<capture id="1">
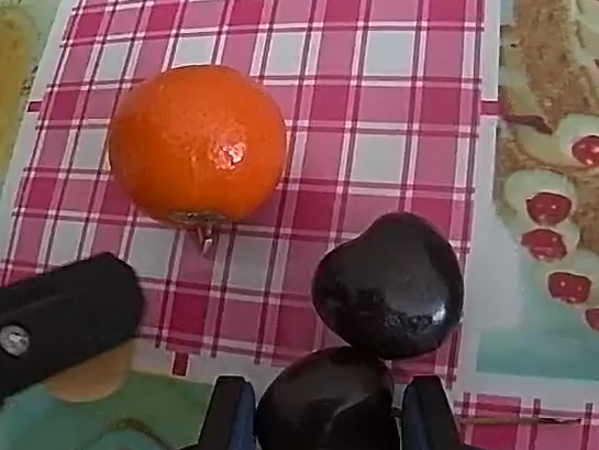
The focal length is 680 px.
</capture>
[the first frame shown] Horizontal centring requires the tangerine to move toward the right.
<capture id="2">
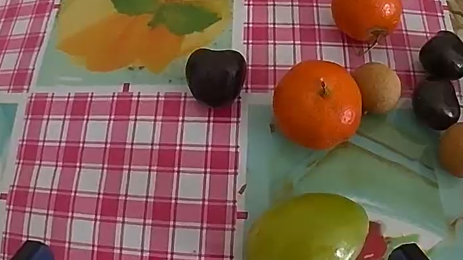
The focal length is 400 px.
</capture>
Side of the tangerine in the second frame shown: right.
